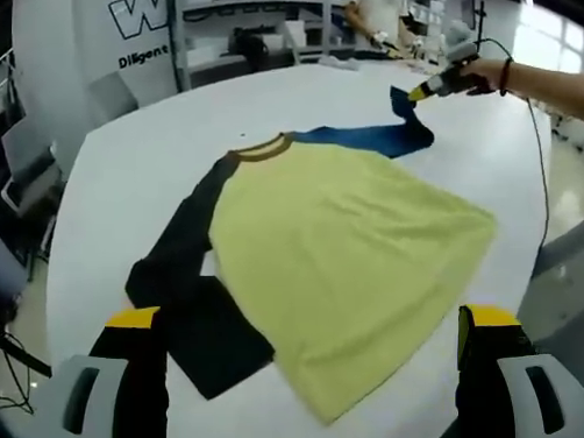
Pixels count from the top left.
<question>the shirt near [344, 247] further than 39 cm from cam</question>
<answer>no</answer>
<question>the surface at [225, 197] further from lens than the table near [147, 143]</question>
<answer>no</answer>
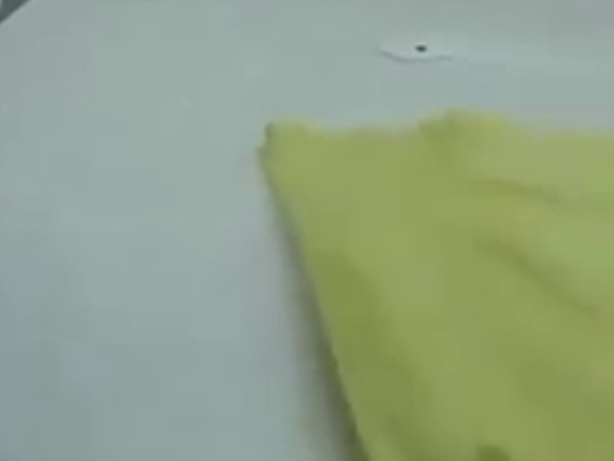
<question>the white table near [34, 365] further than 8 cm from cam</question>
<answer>yes</answer>
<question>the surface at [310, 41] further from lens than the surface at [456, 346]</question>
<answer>yes</answer>
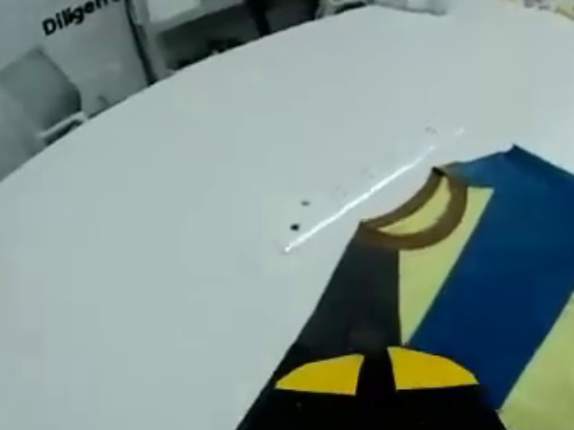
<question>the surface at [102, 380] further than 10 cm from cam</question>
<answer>yes</answer>
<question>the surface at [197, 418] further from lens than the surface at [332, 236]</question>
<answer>no</answer>
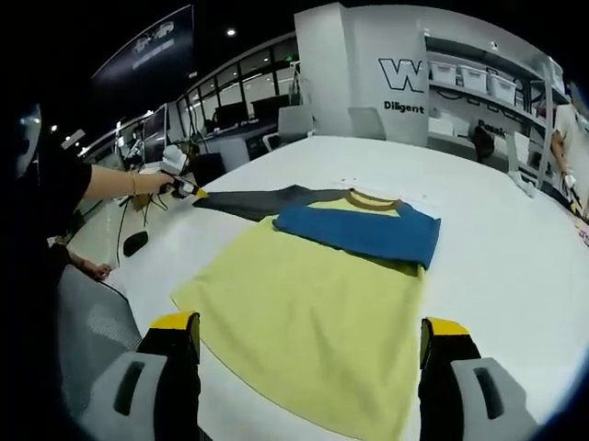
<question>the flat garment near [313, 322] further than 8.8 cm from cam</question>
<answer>yes</answer>
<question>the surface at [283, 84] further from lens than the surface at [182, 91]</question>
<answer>no</answer>
